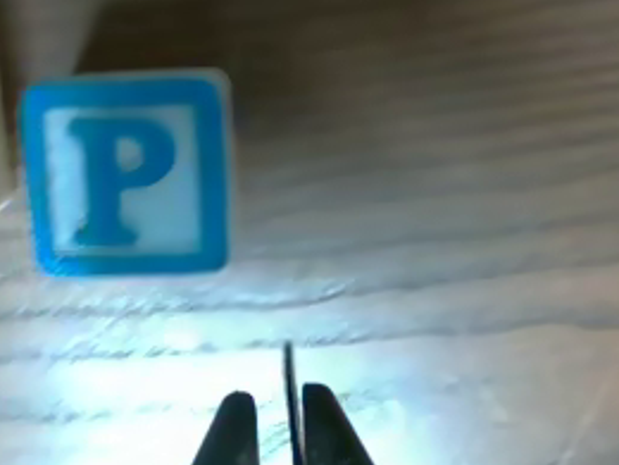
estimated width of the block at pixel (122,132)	30 mm.
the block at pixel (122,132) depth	114 mm.
